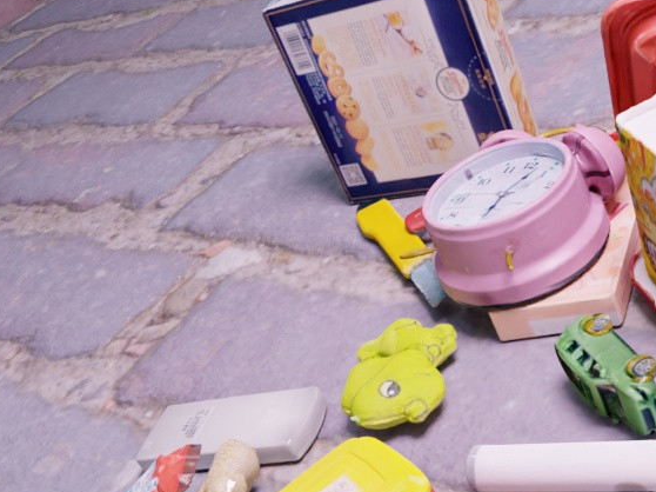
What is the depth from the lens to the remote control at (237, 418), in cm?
72.8
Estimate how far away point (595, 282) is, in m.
0.706
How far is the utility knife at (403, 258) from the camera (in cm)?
82.4
